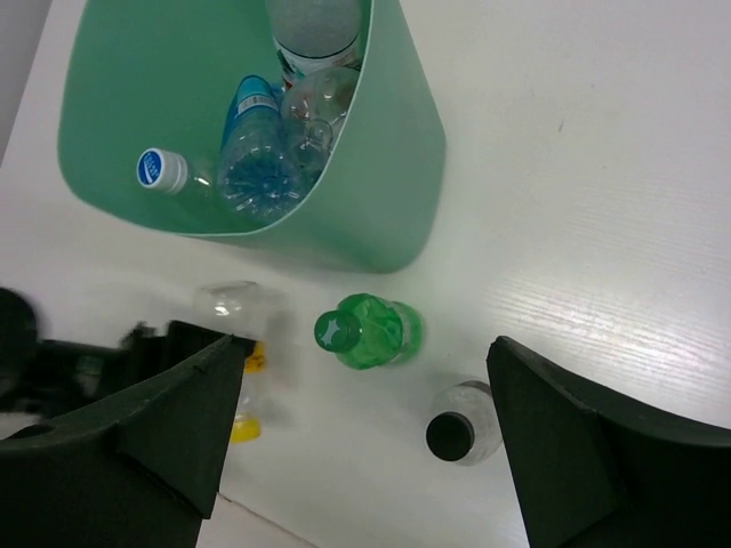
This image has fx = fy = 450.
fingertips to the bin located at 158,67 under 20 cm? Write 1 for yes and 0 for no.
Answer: 0
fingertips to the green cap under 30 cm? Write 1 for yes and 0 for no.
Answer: 1
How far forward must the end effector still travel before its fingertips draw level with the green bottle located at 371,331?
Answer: 11.4 cm
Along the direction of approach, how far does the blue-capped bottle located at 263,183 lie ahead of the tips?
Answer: 14.6 cm
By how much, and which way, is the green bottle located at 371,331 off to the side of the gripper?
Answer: right: 0.2 cm
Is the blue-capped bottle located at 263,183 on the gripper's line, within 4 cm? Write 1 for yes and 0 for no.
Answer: 0
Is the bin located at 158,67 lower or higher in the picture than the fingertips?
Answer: higher
